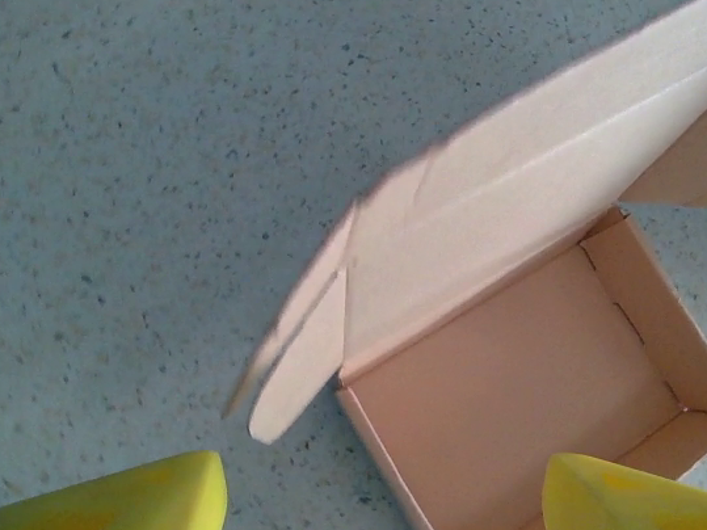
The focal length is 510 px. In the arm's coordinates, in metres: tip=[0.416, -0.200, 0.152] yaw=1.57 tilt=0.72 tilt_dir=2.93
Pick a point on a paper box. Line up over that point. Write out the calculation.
Paper box: at (500, 324)
Going straight down, the gripper lands at: (329, 440)
Error right in the picture ≈ 0.081 m
Error up in the picture ≈ 0.055 m
Picture right, in the arm's axes = (cos(yaw), sin(yaw)) = (cos(1.57), sin(1.57)) = (0.001, 1.000)
Picture up, in the arm's axes = (-sin(yaw), cos(yaw)) = (-1.000, 0.001)
Move = error right × picture right + error up × picture up = 0.081 × (0.001, 1.000) + 0.055 × (-1.000, 0.001) = (-0.055, 0.081) m
Goal = tip + move = (0.416, -0.200) + (-0.055, 0.081) = (0.361, -0.119) m
Distance to move = √((-0.055)² + 0.081²) = 0.098 m
Lined up to begin with (within 0.02 m)? 0.098 ≥ 0.02, so no
